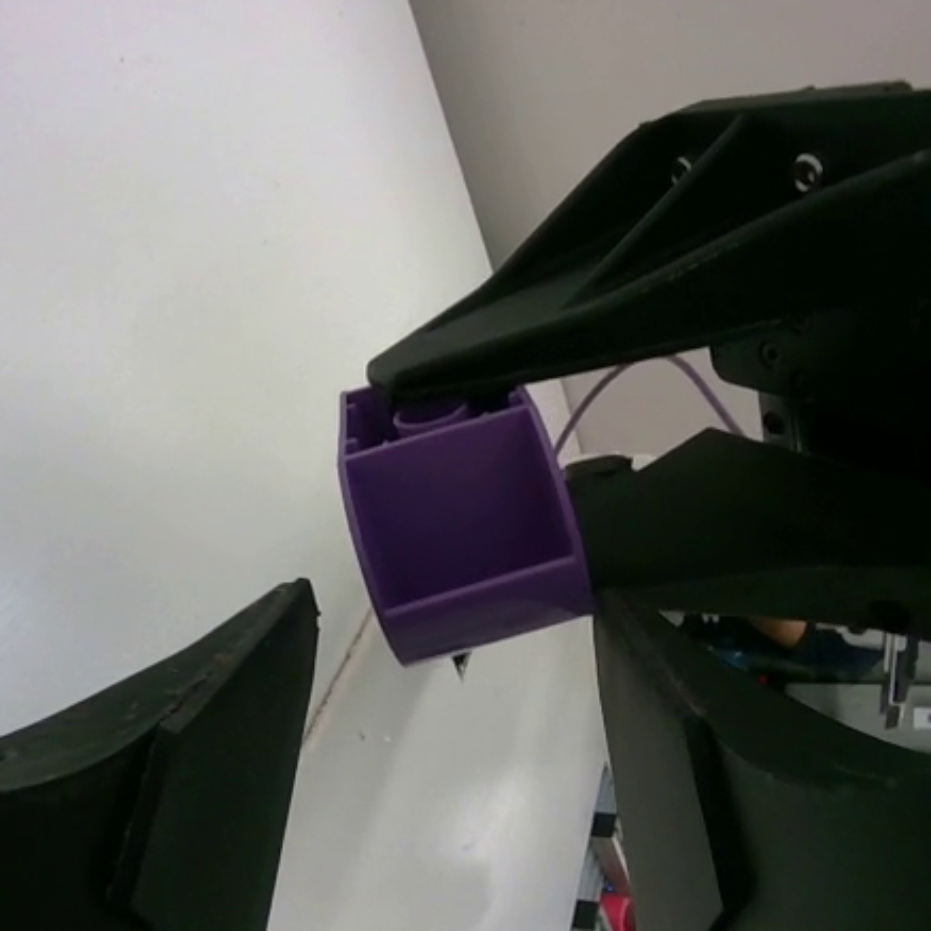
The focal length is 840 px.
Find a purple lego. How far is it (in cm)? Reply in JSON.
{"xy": [468, 545], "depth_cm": 12.6}
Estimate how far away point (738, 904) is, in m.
0.065
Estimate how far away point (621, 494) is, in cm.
17.8
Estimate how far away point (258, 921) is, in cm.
11.4
